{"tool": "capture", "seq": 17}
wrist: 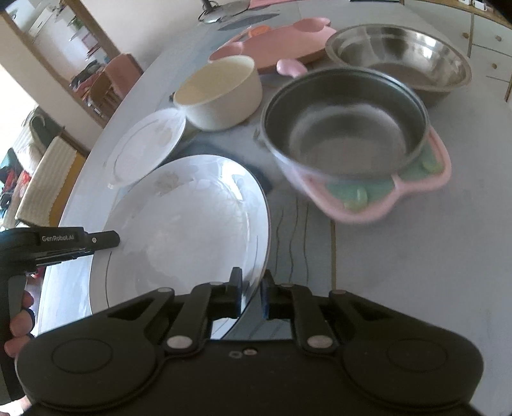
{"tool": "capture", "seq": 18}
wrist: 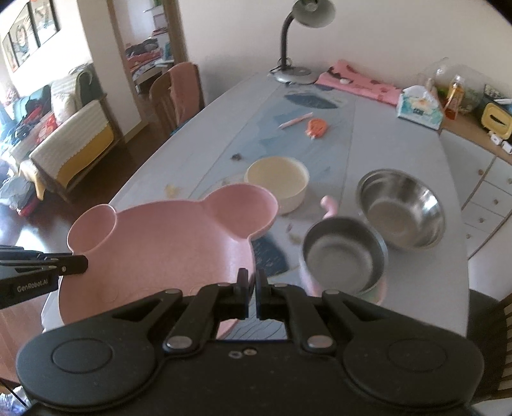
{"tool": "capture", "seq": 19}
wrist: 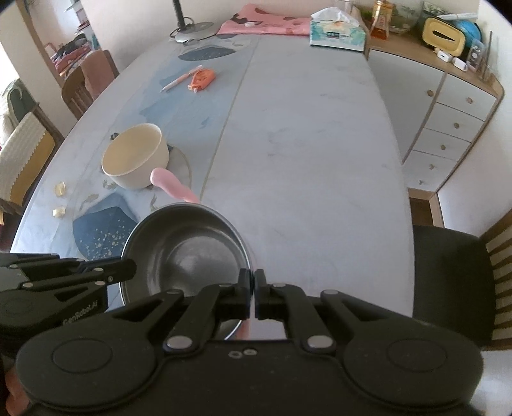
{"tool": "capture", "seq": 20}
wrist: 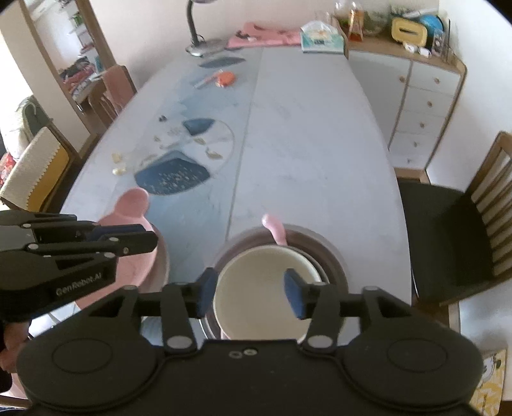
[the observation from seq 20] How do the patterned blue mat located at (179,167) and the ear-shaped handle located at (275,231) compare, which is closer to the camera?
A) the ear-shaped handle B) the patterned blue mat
A
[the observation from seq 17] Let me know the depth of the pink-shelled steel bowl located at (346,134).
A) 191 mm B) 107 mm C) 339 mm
A
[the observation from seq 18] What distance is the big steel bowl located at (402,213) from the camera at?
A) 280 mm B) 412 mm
B
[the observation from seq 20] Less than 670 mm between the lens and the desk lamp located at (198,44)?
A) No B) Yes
A
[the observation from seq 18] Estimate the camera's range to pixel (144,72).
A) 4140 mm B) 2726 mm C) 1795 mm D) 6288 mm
B
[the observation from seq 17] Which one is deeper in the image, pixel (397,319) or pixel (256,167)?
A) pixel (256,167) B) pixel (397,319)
A
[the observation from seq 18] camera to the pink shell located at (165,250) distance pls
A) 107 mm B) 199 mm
B
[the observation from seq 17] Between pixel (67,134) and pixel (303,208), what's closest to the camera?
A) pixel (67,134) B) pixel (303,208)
B
